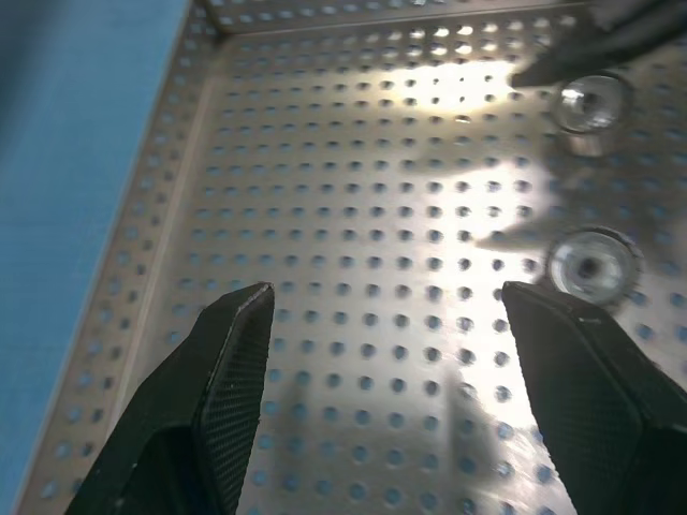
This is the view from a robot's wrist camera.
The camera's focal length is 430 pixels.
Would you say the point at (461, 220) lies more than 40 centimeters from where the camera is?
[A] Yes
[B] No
[B]
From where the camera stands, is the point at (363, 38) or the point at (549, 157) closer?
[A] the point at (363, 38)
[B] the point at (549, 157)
[B]
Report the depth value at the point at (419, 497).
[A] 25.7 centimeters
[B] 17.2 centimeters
[B]
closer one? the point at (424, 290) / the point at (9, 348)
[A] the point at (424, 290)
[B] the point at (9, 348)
[A]
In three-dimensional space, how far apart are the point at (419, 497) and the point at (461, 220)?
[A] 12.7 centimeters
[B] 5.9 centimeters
[A]
